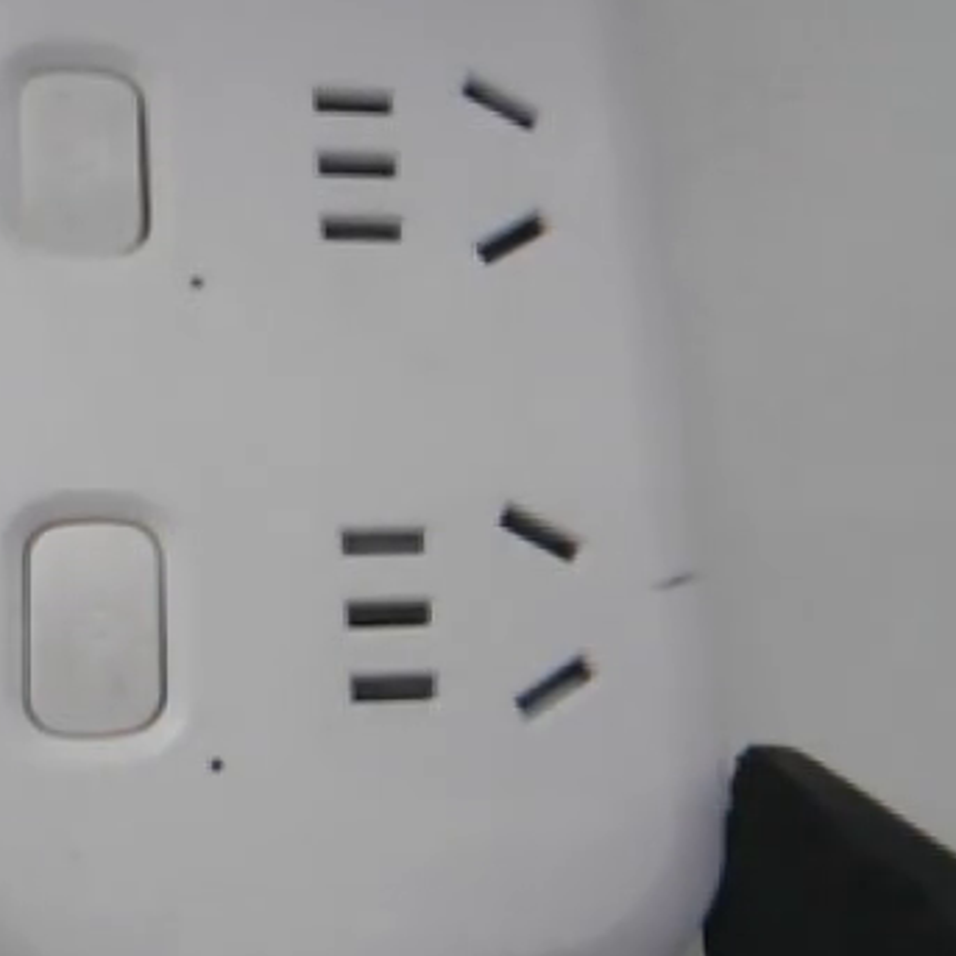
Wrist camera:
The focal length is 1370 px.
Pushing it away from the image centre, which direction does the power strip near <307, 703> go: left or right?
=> left
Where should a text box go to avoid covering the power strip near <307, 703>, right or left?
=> right
